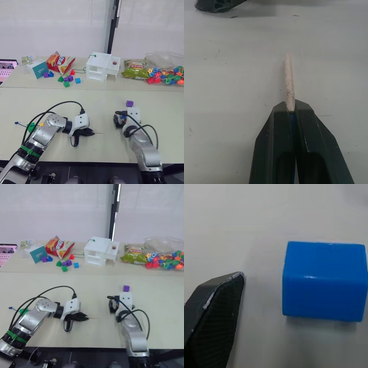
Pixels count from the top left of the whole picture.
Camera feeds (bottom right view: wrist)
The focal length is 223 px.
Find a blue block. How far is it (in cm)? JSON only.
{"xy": [325, 280], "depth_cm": 7.8}
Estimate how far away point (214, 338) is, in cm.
6.8
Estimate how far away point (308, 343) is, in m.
0.089
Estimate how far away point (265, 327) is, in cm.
9.3
